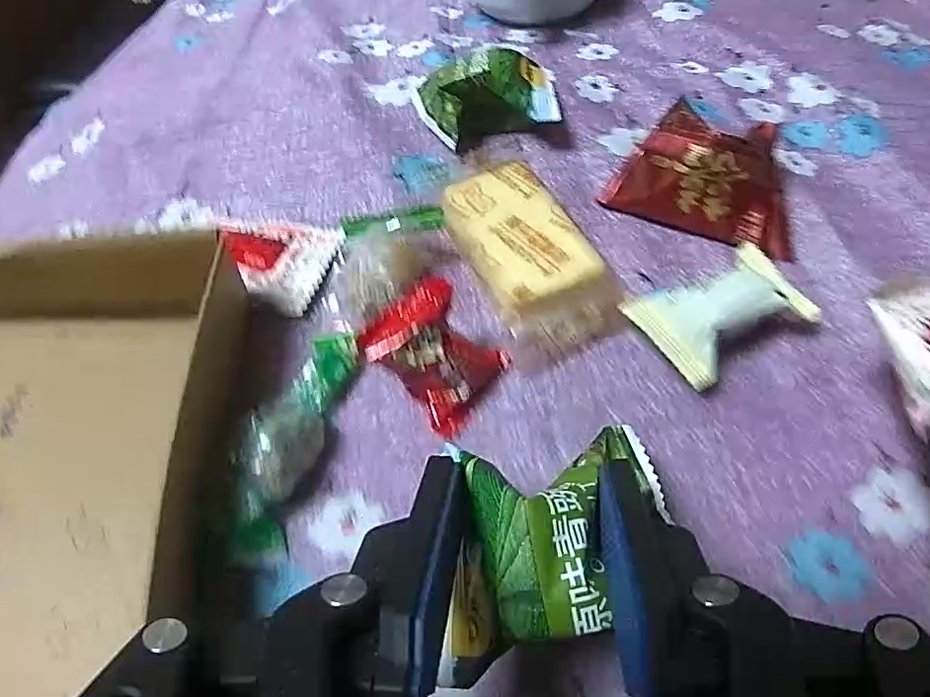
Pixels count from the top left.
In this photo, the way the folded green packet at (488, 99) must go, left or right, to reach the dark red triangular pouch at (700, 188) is right.
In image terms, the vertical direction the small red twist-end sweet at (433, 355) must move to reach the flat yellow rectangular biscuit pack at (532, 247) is up.
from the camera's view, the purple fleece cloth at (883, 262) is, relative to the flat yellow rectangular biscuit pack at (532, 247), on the right.
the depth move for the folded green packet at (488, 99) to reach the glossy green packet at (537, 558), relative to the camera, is closer
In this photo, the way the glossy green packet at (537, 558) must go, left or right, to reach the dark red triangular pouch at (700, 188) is right.
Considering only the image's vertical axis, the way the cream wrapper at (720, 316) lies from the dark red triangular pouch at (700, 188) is down.
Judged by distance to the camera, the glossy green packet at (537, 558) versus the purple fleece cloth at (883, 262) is closer.
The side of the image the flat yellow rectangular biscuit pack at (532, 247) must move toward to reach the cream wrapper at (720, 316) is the right.
